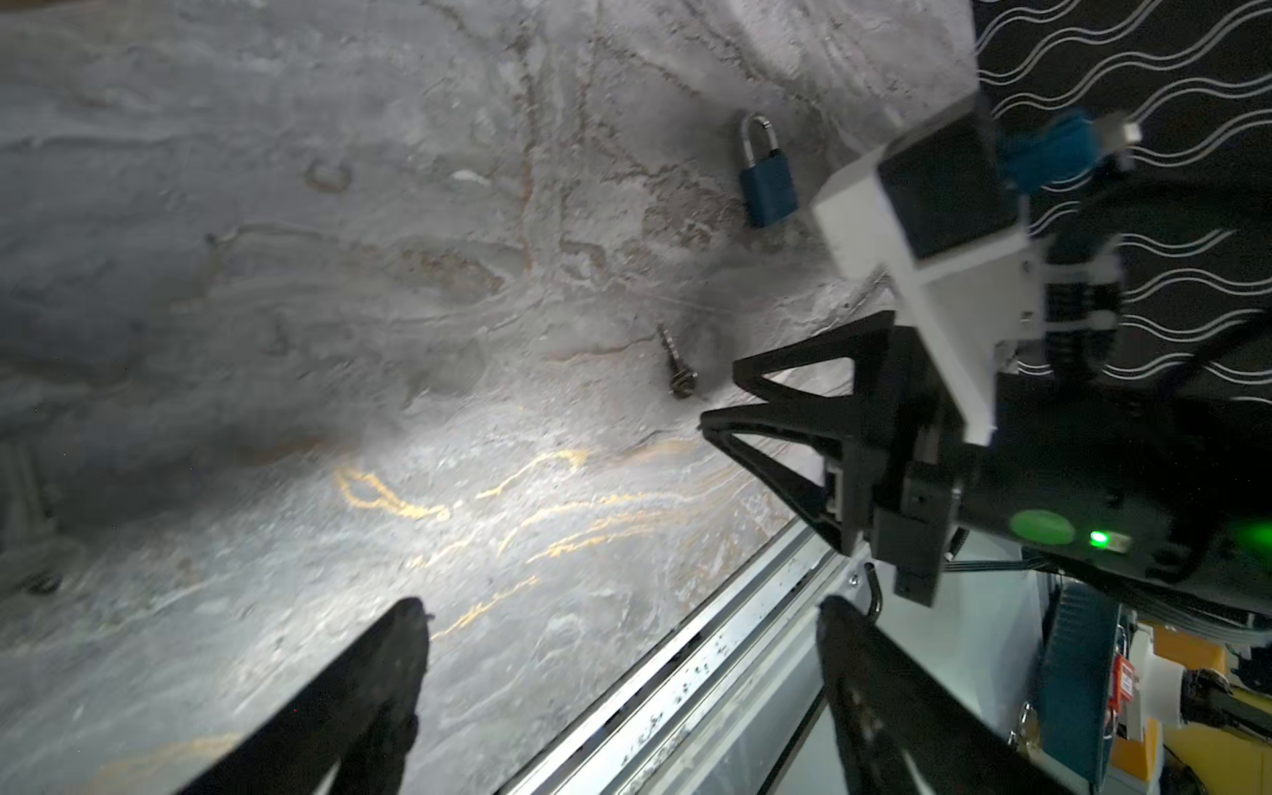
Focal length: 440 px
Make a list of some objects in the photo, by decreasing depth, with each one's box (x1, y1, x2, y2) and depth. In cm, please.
- blue padlock: [740, 113, 798, 227]; 27.6 cm
- small metal screw: [657, 323, 697, 399]; 25.5 cm

